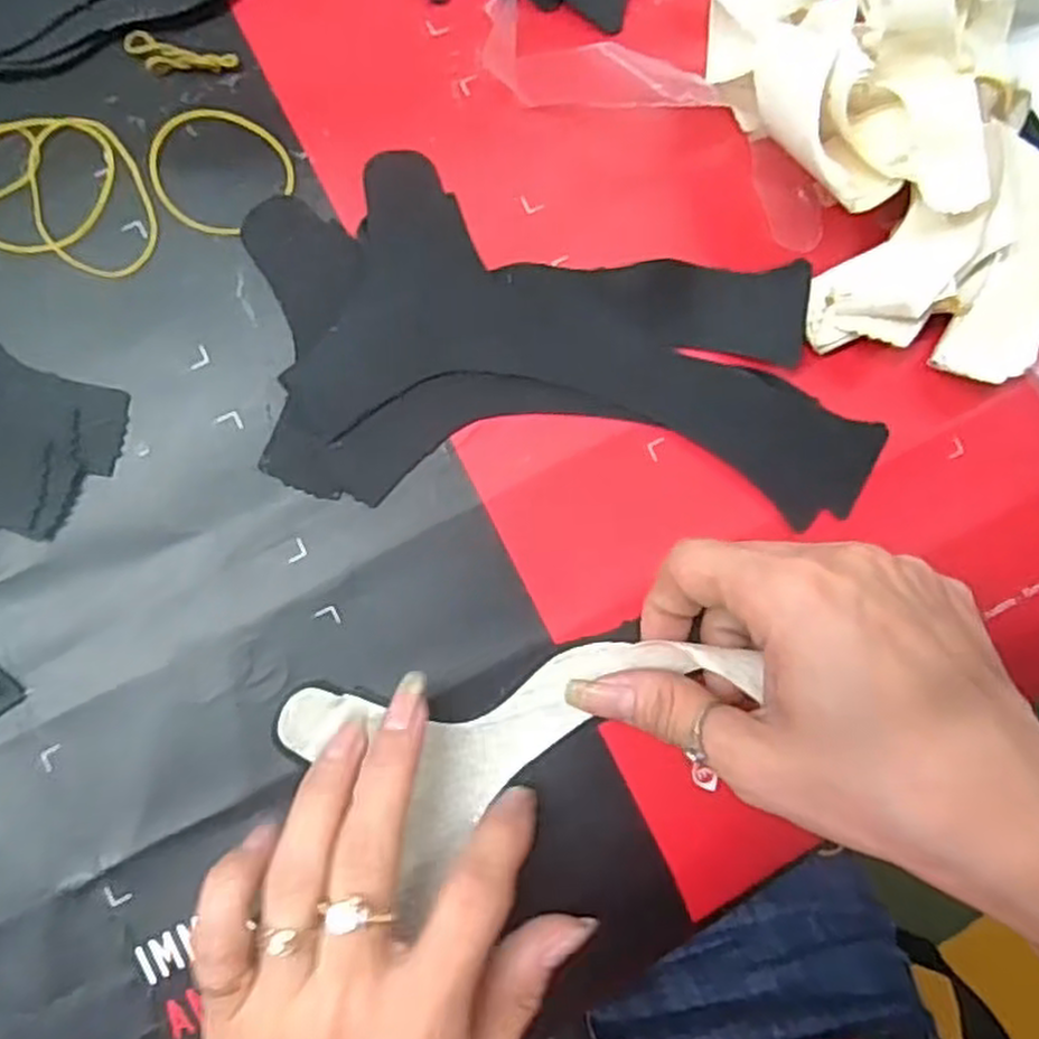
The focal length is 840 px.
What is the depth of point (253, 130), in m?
0.276
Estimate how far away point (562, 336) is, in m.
0.277
